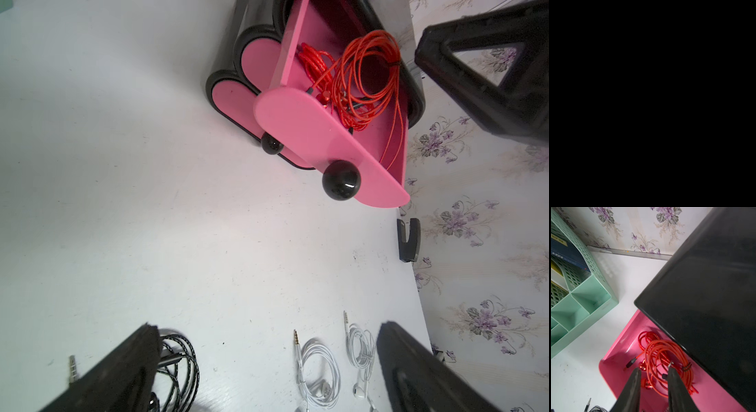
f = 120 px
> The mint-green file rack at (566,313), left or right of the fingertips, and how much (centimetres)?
Left 27.0 centimeters
